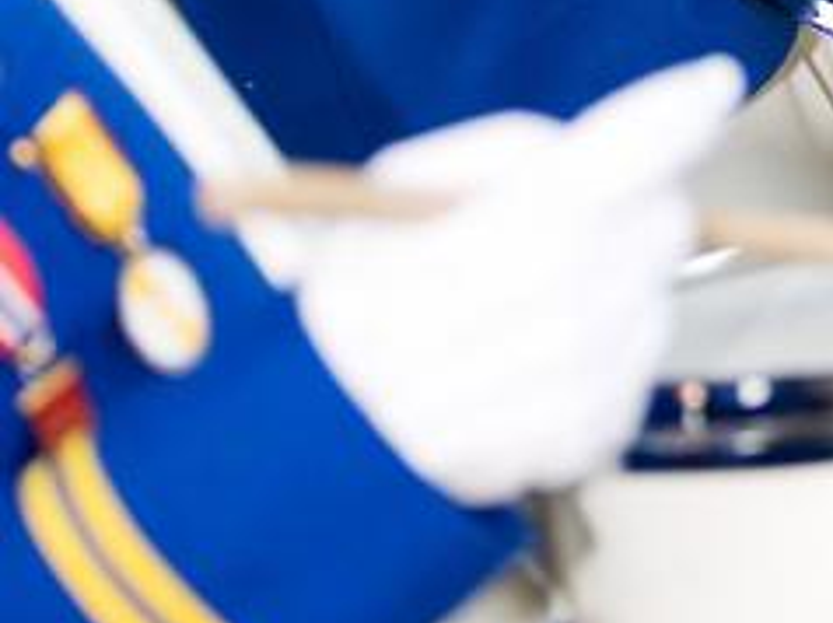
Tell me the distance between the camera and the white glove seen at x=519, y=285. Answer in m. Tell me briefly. Around 1.94 meters.
